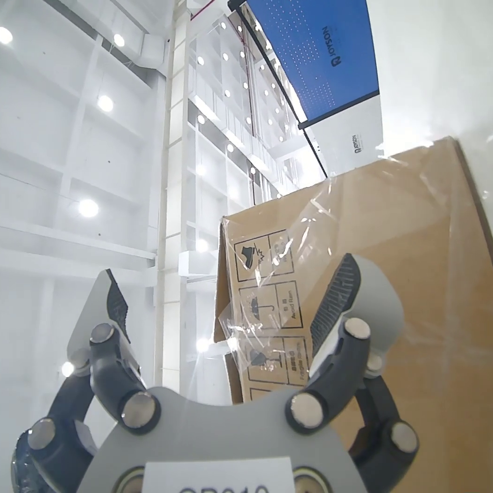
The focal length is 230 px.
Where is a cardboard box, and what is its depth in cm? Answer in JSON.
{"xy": [407, 211], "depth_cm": 12.1}
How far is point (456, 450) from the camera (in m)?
0.096
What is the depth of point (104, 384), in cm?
6.5
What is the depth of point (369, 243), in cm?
13.0
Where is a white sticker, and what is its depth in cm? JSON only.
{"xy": [251, 475], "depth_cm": 4.7}
